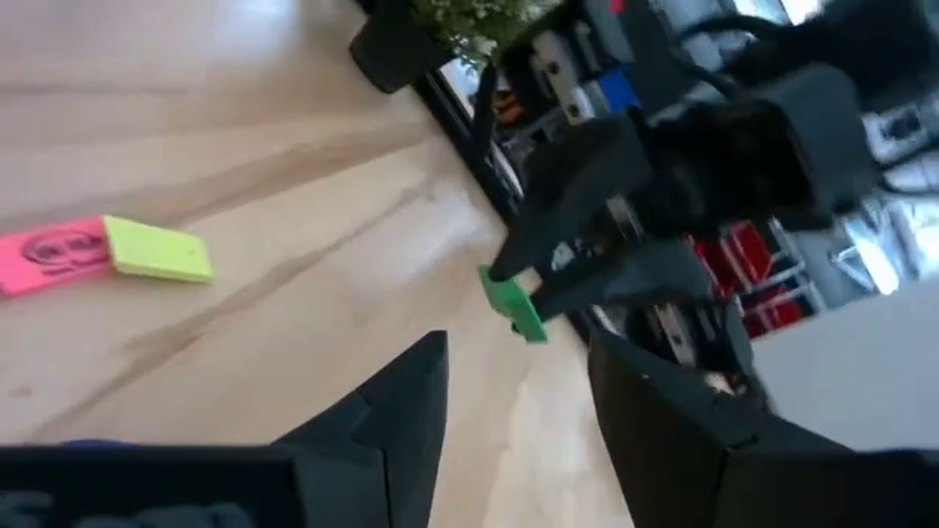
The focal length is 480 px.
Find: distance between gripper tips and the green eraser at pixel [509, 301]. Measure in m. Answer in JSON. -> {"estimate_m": 0.060}
